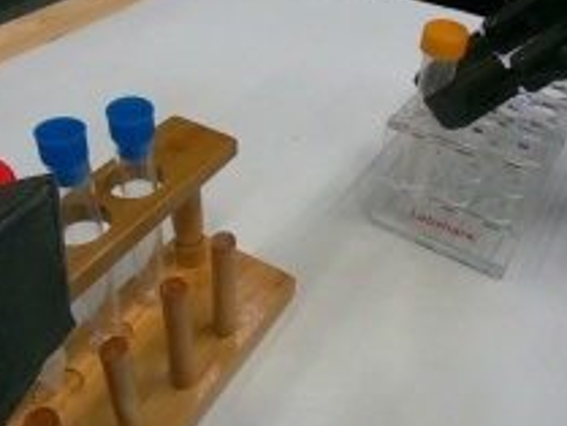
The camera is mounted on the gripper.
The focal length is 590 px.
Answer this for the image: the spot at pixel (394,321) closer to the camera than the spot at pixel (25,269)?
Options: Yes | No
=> No
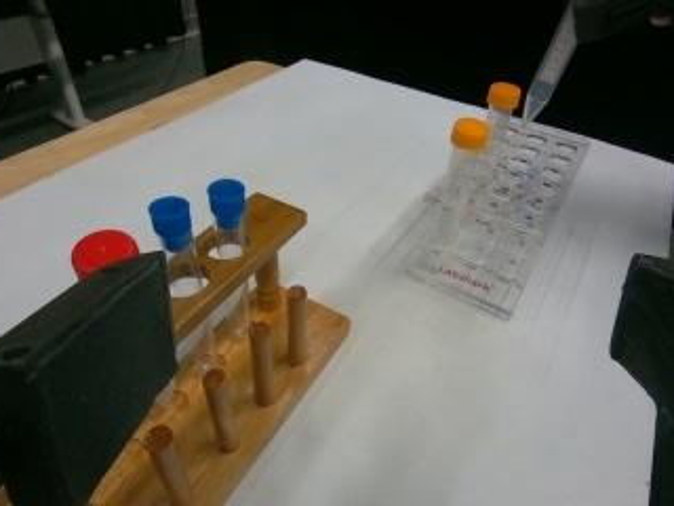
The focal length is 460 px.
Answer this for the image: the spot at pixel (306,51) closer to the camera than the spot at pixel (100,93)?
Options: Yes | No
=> Yes
